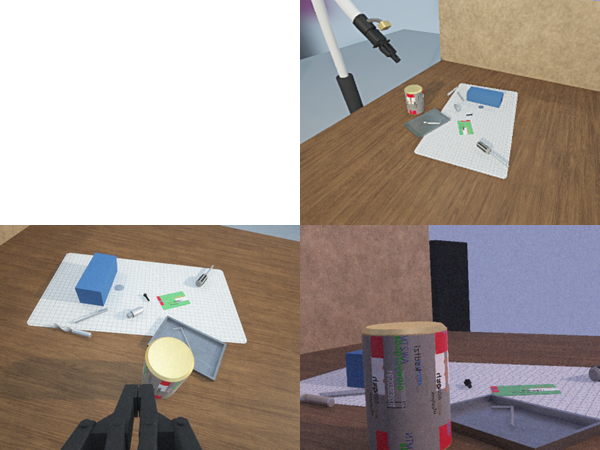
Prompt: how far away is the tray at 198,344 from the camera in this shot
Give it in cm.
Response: about 38.2 cm

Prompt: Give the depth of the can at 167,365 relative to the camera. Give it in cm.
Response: about 22.8 cm

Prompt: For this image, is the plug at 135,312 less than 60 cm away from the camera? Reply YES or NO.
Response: YES

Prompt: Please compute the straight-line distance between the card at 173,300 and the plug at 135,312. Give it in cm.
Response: about 12.5 cm

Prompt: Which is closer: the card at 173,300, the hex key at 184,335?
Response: the hex key

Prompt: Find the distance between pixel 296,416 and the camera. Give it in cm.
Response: about 31.5 cm

